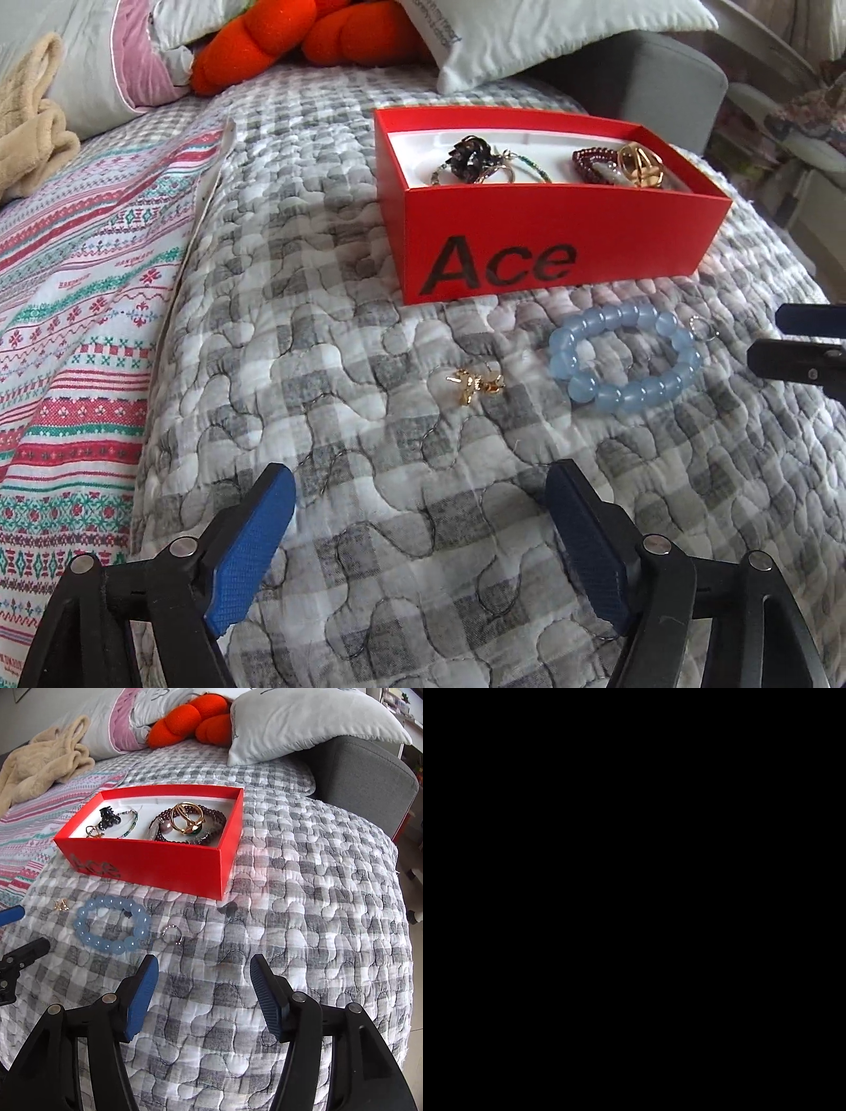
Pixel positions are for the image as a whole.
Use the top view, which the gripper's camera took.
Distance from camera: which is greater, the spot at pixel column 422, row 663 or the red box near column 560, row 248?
red box near column 560, row 248
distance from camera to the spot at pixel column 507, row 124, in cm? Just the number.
19.4
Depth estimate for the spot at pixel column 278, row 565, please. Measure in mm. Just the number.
102
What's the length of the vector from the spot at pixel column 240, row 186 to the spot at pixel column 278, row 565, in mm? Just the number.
254
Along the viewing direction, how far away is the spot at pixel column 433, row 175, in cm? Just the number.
17.5
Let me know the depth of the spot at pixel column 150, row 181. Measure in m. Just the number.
0.312
